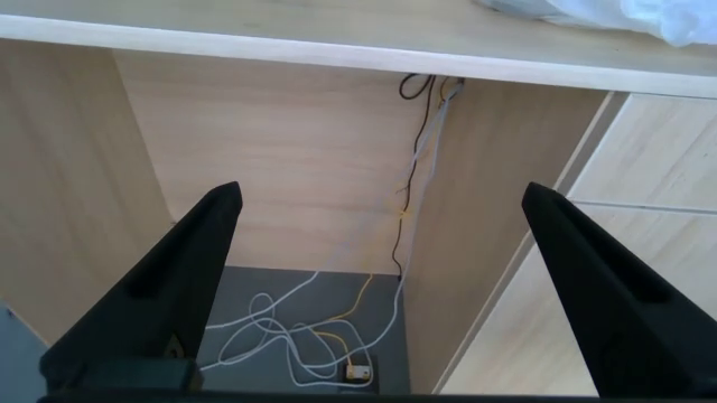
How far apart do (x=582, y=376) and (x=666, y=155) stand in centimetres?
54.5

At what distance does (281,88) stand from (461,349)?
2.124 feet

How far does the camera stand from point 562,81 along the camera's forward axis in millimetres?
305

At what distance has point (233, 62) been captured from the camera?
2.599ft

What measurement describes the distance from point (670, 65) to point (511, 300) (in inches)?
13.35

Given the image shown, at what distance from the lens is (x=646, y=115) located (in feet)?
1.076

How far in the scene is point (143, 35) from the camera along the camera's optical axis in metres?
0.283

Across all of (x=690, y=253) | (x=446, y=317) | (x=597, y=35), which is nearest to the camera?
(x=597, y=35)

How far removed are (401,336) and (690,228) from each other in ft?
2.725

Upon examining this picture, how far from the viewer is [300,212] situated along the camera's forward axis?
108.9 cm

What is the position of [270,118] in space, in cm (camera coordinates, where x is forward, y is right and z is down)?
(88.1, -20.4, -21.4)

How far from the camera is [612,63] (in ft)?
1.009

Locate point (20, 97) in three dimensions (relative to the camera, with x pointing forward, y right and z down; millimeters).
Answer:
(580, -517, -172)

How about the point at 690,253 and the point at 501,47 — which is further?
the point at 690,253

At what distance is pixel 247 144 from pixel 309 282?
50.9cm

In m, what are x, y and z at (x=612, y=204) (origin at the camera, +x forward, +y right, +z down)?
(0.401, 0.270, -0.006)

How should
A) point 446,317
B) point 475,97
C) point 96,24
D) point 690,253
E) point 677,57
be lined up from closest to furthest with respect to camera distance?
point 96,24
point 677,57
point 690,253
point 475,97
point 446,317

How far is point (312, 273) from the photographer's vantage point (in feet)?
4.095

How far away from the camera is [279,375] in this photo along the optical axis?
104.9 centimetres

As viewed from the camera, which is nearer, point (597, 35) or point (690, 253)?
point (597, 35)

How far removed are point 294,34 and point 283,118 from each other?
59.9cm

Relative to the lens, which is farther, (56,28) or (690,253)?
(690,253)

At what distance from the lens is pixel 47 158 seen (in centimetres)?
64.0
